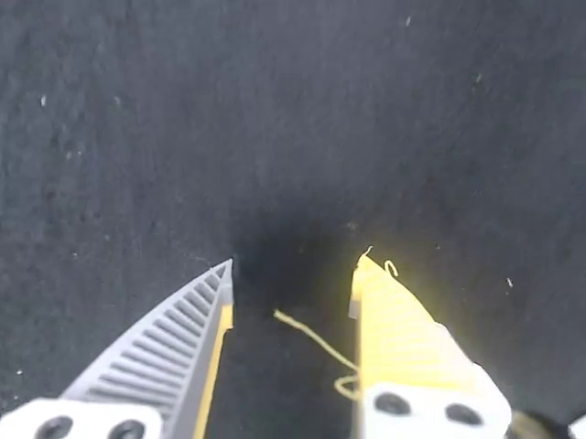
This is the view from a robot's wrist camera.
the tabletop at (138, 110) → pixel (424, 277) length (inches): 4.0
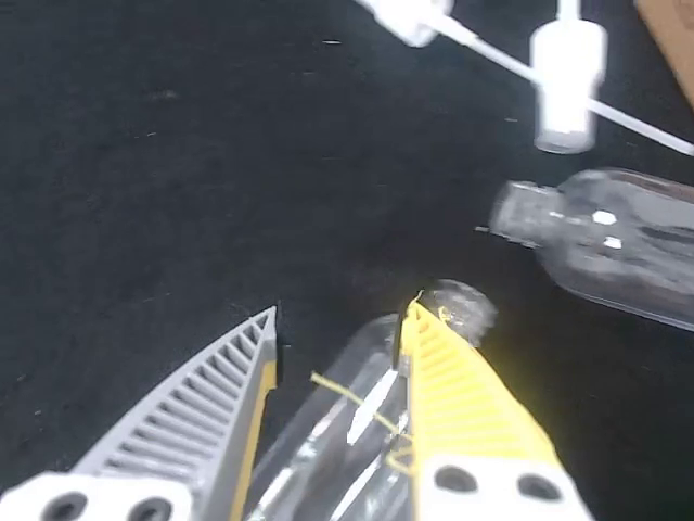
pixel (603, 450) → pixel (286, 337) length (inches): 4.4
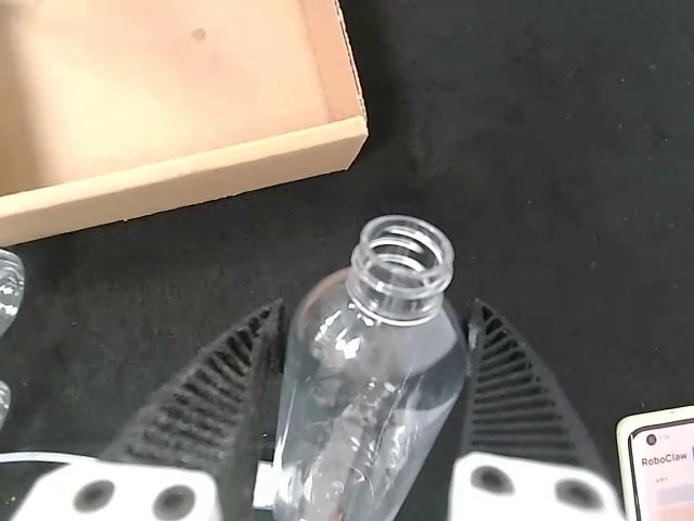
the cardboard box at (185, 179) → pixel (691, 245) length (inches): 9.5
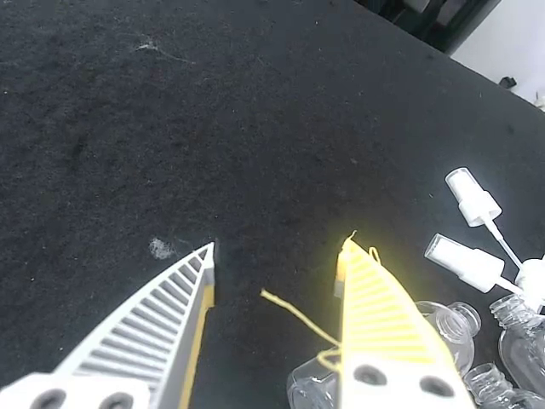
pixel (383, 354) → pixel (369, 81) length (inches): 11.7
